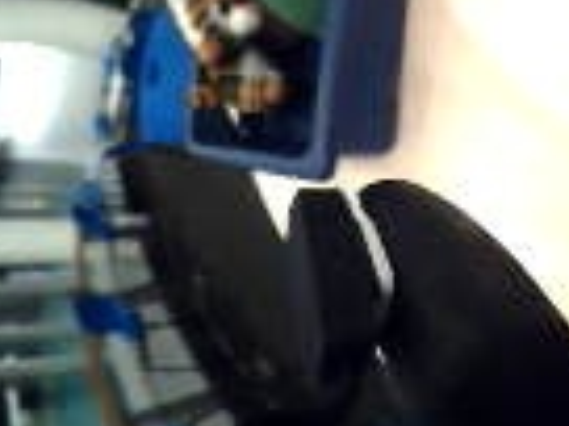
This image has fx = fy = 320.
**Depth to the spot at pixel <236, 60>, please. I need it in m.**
0.329 m

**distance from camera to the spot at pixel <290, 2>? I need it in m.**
0.225 m

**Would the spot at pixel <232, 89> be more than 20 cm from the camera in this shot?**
Yes

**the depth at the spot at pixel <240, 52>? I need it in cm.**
32.8 cm

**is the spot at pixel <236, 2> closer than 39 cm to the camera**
Yes

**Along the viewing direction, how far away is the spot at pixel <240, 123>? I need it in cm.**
36.9 cm

